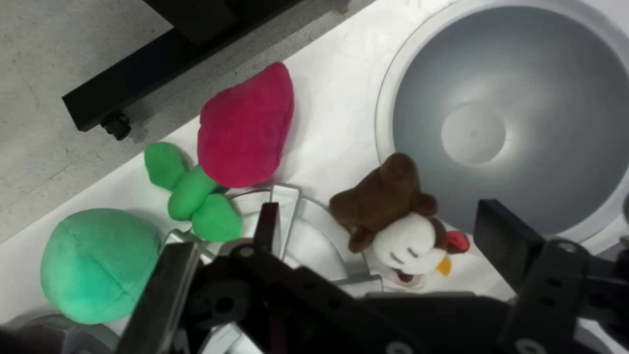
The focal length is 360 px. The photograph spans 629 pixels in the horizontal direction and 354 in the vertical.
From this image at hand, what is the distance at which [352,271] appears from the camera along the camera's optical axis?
0.226 metres

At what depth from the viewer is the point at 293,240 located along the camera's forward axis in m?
0.234

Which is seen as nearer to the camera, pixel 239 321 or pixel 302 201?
pixel 239 321

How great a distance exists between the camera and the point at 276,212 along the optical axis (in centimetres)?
14.4

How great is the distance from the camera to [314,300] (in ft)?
0.281

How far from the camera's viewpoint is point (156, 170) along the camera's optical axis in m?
0.245

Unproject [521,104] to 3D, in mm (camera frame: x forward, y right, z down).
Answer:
(235, 134, -48)

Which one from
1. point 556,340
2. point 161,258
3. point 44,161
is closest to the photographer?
point 556,340

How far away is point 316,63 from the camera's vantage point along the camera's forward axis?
0.241m

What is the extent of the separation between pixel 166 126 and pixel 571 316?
0.767 m

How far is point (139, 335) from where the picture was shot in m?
0.081

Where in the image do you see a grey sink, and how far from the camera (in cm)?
(516, 73), 23.1 cm

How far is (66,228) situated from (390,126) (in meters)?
0.199

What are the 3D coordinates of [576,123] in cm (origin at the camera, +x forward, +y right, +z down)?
(22.2, 16.1, -3.4)

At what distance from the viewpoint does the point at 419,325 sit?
8.4 centimetres

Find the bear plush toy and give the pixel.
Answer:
(383, 201)

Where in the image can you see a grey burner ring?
[314,243]

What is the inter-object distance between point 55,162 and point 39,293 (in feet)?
2.030

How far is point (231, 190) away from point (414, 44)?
152mm

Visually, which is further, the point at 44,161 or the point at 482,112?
the point at 44,161
